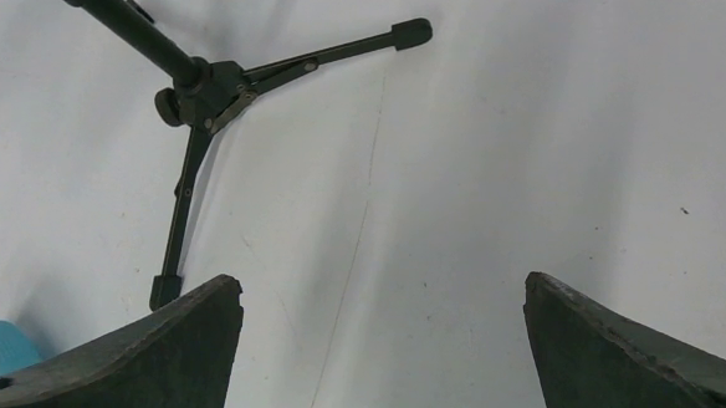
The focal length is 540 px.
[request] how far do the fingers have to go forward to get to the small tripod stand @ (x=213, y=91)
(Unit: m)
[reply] 0.153 meters
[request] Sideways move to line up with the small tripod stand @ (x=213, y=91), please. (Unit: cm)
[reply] 9.0 centimeters left
